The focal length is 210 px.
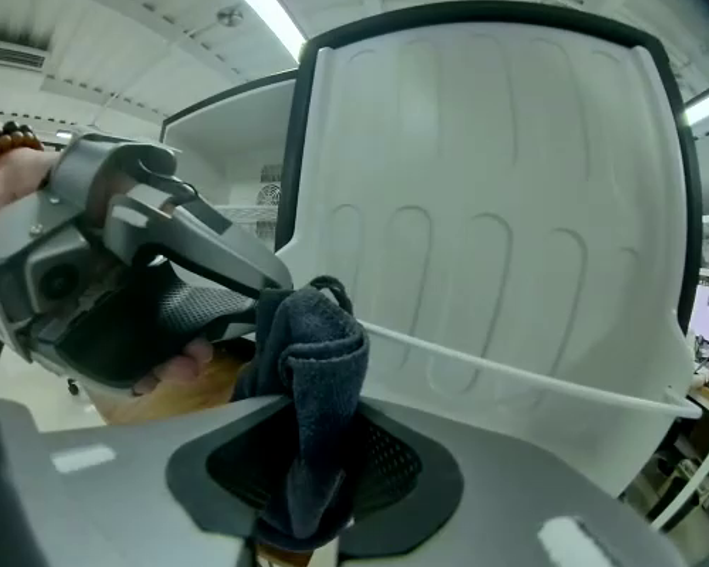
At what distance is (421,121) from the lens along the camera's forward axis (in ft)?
0.533

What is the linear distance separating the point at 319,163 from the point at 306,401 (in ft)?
0.673

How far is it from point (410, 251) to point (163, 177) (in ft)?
0.608

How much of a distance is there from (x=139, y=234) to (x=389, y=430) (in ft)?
0.464

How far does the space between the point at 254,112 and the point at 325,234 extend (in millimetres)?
333

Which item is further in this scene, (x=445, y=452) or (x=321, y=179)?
(x=321, y=179)

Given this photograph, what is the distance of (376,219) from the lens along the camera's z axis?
7.46 inches

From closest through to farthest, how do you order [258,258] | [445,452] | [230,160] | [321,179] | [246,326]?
[445,452], [258,258], [246,326], [321,179], [230,160]

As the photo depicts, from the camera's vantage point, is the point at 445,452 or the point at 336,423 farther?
the point at 336,423

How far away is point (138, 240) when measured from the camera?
74 millimetres

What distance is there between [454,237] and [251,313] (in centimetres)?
16.0

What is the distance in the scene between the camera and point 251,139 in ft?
1.390

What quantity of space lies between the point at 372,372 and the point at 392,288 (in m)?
0.084

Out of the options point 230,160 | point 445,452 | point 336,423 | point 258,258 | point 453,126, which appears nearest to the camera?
point 445,452

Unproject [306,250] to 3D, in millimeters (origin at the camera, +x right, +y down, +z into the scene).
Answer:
(-46, -33, 206)

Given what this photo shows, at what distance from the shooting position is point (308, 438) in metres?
0.076

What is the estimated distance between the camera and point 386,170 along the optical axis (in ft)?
0.594

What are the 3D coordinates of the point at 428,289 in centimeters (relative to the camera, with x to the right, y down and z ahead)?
(6.1, 0.5, 17.6)

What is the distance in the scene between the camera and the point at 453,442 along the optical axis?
5.8cm

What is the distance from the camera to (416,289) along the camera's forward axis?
18.0 cm

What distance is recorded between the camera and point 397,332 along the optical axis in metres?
0.190

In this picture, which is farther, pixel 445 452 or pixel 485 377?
pixel 485 377

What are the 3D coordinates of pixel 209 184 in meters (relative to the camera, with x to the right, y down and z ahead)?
(-0.384, -0.275, 0.470)
